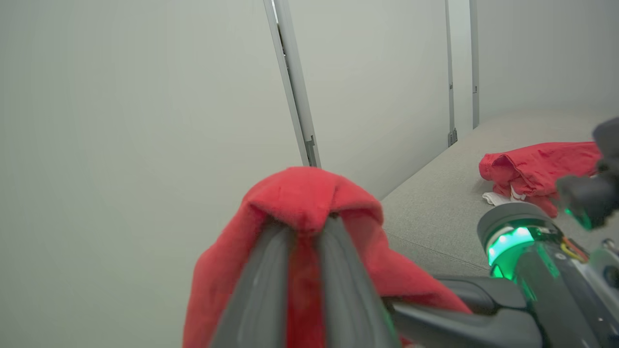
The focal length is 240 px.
The spot at pixel (137, 117) and the spot at pixel (470, 115): which is further from the camera?
Options: the spot at pixel (137, 117) | the spot at pixel (470, 115)
Answer:
the spot at pixel (470, 115)
Estimate the distance from the camera to the spot at pixel (97, 127).
Options: 0.67 metres | 0.42 metres | 1.72 metres | 1.08 metres
Answer:
0.42 metres
Which one is closer up, the spot at pixel (419, 102) or the spot at pixel (85, 268)?
Options: the spot at pixel (419, 102) | the spot at pixel (85, 268)
Answer:
the spot at pixel (85, 268)
Judging from the image, how far is the spot at pixel (137, 117) from the spot at pixel (231, 108)?
Options: 0.38 metres | 0.20 metres
Answer:
0.20 metres
distance camera the spot at pixel (66, 178)
Options: 0.40 metres | 0.61 metres | 0.26 metres
Answer:
0.40 metres
Find the distance between the spot at pixel (66, 178) and the spot at pixel (470, 115).
Options: 0.95 metres | 1.69 metres
Answer:
1.69 metres
The spot at pixel (231, 108) — depth?
Options: 0.86 metres | 1.28 metres | 1.90 metres | 0.58 metres
Answer:
0.58 metres
What is the distance between the spot at pixel (85, 268) and the spot at pixel (419, 102), measured point to point?
Options: 0.93 metres | 1.31 metres
Answer:
1.31 metres
